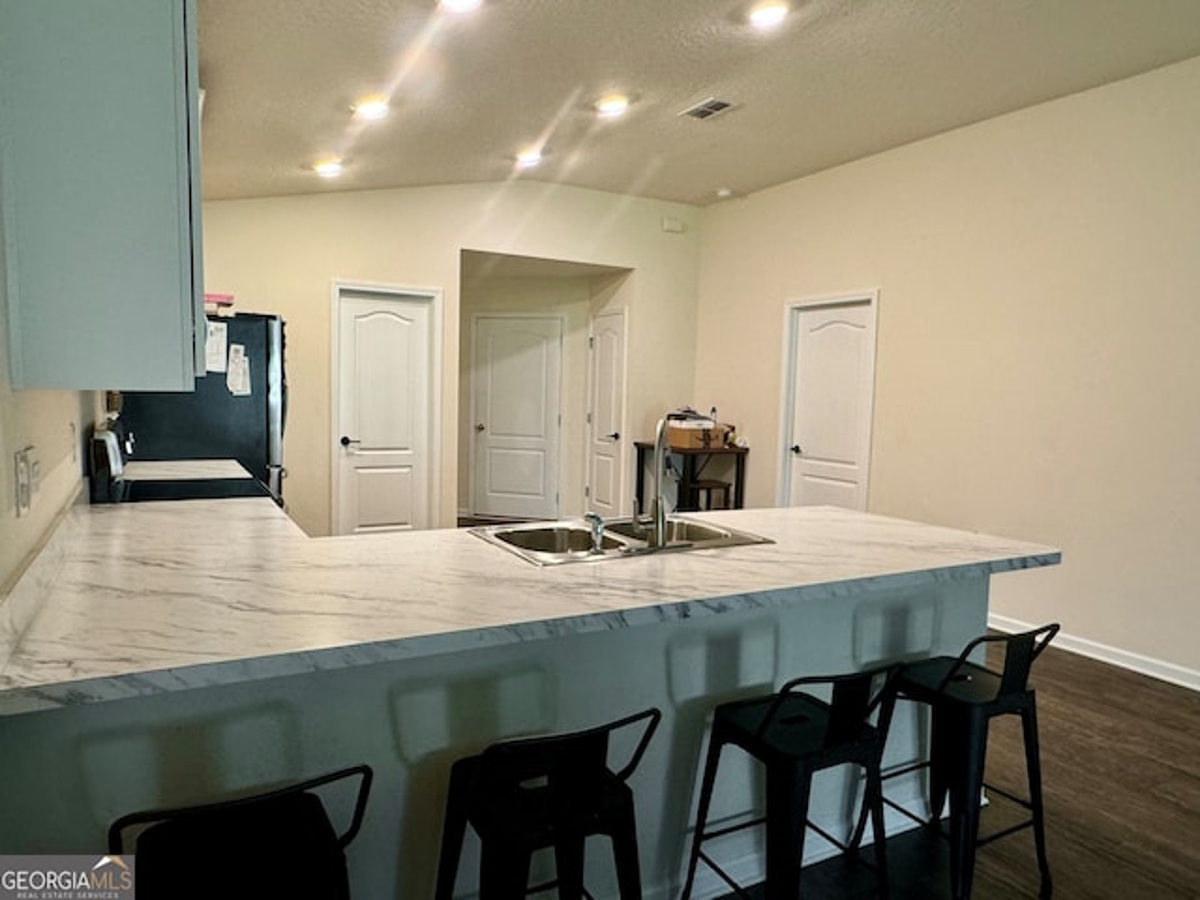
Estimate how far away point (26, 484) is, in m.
1.530
